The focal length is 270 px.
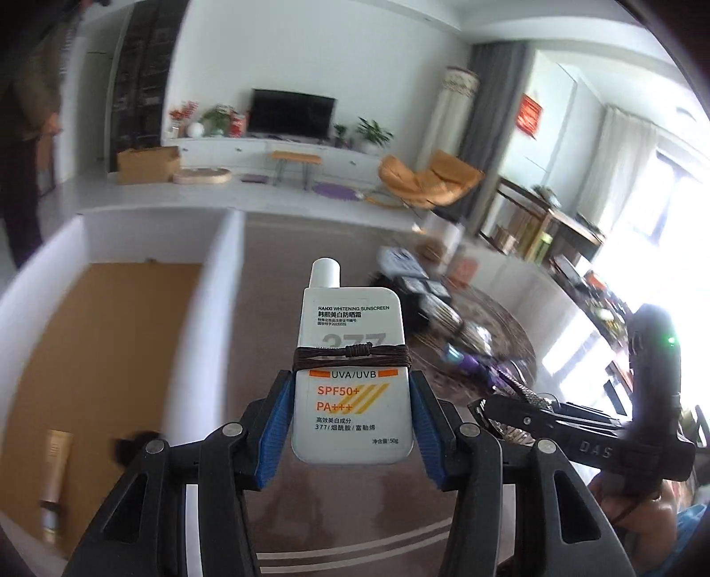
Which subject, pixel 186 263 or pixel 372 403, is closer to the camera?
pixel 372 403

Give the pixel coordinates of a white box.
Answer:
[195,311]

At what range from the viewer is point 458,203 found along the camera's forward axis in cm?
239.2

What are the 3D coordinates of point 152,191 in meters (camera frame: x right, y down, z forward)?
(-1.770, -1.017, 1.824)

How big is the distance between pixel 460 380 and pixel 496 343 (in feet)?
0.449

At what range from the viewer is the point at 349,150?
2407 millimetres

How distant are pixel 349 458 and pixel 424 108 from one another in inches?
129.51

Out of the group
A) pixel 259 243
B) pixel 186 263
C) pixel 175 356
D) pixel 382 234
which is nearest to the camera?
pixel 175 356

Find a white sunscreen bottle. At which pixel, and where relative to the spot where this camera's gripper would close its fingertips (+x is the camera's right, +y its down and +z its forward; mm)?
(351, 377), offset (1, -4, -18)

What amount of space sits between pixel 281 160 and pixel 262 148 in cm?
24.6

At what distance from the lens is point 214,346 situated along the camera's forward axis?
0.815ft

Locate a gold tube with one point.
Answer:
[53, 480]

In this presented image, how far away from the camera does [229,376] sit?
26.9 cm

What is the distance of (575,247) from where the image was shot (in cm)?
226.2

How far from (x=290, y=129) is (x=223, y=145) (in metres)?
0.703

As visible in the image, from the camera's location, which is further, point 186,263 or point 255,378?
point 186,263

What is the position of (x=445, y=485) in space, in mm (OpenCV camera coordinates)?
(28, 53, 63)

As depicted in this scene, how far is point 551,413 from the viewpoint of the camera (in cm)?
14.8

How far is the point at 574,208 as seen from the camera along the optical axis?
235.9 centimetres

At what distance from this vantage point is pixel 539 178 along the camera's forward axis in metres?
2.131
